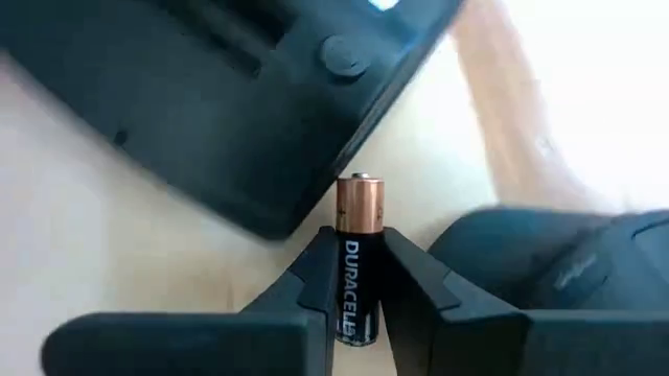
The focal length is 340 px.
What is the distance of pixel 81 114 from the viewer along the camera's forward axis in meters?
0.110

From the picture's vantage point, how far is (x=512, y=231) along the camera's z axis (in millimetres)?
106

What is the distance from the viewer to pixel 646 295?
3.18 inches

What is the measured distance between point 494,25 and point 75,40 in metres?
0.148

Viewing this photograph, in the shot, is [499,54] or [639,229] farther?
[499,54]

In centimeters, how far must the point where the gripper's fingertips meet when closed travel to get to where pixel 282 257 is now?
2.9

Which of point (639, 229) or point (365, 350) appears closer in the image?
point (639, 229)

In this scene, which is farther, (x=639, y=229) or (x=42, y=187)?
(x=42, y=187)

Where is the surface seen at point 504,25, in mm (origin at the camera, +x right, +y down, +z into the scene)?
(67, -63, 131)

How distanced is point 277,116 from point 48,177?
8.0 cm

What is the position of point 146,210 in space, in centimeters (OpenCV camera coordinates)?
(-6.3, 0.8, 11.4)

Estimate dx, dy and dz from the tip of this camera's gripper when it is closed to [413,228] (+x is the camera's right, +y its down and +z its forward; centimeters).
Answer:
(1.8, -0.4, 1.1)

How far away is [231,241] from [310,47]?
0.069 meters

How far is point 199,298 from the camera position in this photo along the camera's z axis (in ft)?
0.370

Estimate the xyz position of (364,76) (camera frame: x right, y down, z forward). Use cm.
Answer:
(1.0, -3.6, 11.0)

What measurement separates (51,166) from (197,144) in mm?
52

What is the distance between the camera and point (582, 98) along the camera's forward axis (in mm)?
130

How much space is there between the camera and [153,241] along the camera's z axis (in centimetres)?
11.3

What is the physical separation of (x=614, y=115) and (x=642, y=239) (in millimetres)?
65

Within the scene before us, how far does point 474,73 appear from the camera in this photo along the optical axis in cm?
12.8

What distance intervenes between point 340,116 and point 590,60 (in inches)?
4.12

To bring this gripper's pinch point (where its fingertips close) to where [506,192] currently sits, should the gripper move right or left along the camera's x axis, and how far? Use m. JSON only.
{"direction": "right", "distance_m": 0.053}

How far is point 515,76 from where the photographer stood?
0.129 m

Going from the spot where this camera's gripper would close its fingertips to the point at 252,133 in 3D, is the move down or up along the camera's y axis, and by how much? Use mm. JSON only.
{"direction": "up", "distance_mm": 36}

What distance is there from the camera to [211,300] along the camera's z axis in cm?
11.3
